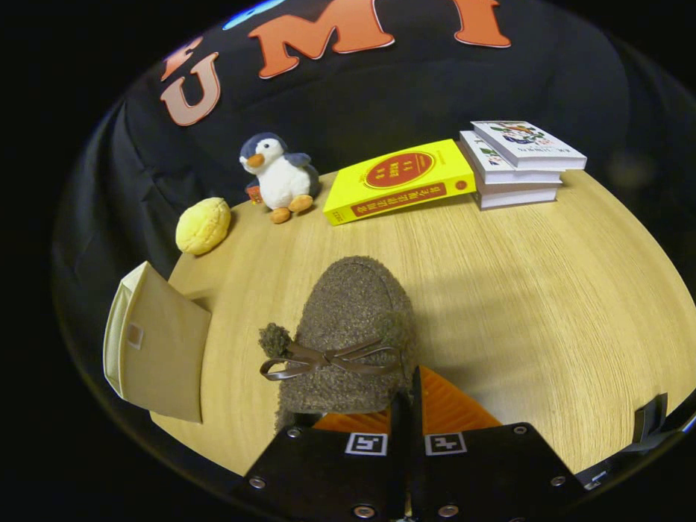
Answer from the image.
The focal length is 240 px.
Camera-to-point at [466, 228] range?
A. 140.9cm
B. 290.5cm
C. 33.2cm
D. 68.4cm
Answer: C.
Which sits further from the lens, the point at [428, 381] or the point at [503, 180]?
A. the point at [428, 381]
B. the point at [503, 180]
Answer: B.
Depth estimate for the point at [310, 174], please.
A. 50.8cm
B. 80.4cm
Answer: A.
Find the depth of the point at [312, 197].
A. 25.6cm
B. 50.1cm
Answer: B.
